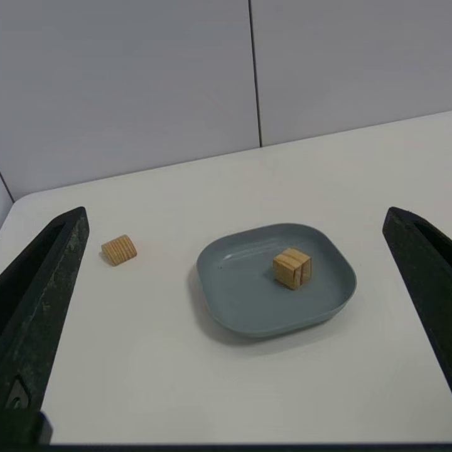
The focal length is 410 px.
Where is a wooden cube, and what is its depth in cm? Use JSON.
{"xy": [120, 248], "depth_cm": 45.8}
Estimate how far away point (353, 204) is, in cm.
47.3
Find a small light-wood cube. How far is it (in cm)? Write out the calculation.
Position in the image: (290, 262)
Endpoints: (275, 257), (310, 278)
Size in the image = √((310 − 275)² + (278 − 257)²) = 41 px
Real size ≈ 3.8 cm
Distance = focal length × real size / size in the image = 410 × 3.8 / 41 = 38.0 cm
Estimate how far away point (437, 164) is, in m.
0.513
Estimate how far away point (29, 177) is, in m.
0.622
